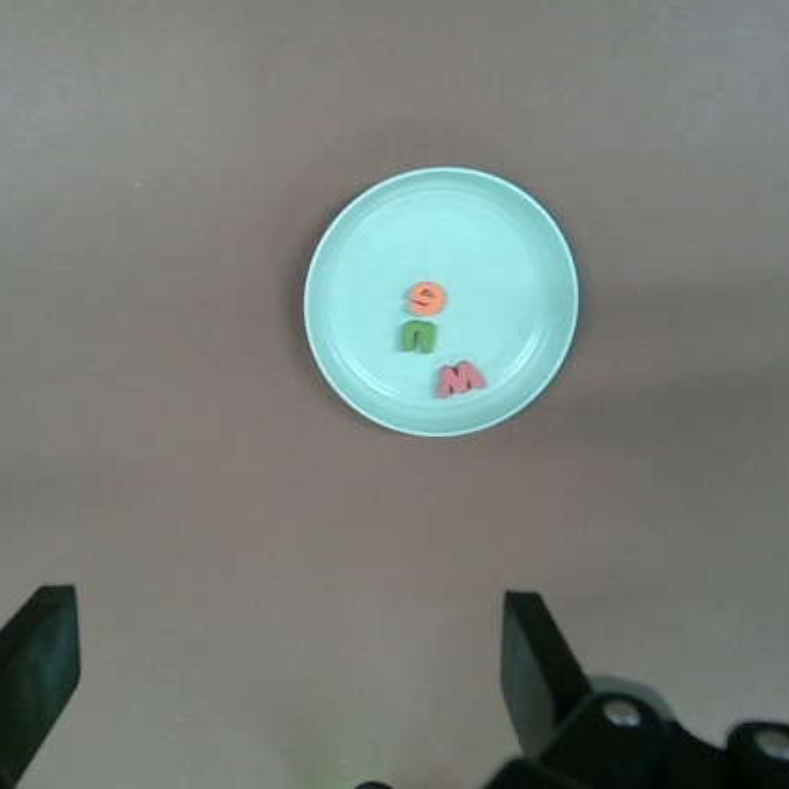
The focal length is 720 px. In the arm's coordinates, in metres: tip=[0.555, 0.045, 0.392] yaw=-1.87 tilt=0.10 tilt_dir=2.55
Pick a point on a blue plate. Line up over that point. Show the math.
Blue plate: pixel (457, 228)
Going straight down, the gripper lands at: (338, 317)
Error right in the picture ≈ 0.088 m
Error up in the picture ≈ 0.065 m
Picture right, in the arm's axes = (cos(yaw), sin(yaw)) = (cos(-1.87), sin(-1.87)) = (-0.295, -0.956)
Picture up, in the arm's axes = (-sin(yaw), cos(yaw)) = (0.956, -0.295)
Move = error right · picture right + error up · picture up = 0.088 · (-0.295, -0.956) + 0.065 · (0.956, -0.295) = (0.036, -0.103) m
New position = tip + move = (0.555, 0.045) + (0.036, -0.103) = (0.591, -0.058) m
Length of the move = √(0.036² + (-0.103)²) = 0.109 m
Lined up before the move (within 0.02 m)? 0.109 ≥ 0.02, so no
